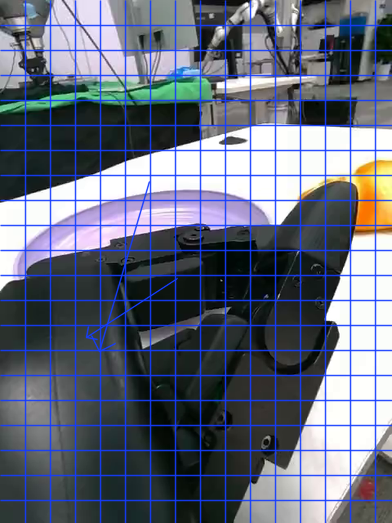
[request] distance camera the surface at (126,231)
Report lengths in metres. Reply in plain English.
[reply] The depth is 0.30 metres.
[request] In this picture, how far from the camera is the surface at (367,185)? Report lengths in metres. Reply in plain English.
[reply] Roughly 0.26 metres from the viewpoint.
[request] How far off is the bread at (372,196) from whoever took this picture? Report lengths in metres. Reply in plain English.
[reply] Depth: 0.25 metres.
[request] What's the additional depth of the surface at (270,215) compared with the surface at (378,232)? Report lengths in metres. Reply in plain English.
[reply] That's about 0.04 metres.
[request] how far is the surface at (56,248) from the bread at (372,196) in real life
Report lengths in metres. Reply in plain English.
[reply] roughly 0.27 metres
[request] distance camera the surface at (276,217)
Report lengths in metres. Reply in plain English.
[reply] The camera is 0.31 metres from the surface at (276,217).
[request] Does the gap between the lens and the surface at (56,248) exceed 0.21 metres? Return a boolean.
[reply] true
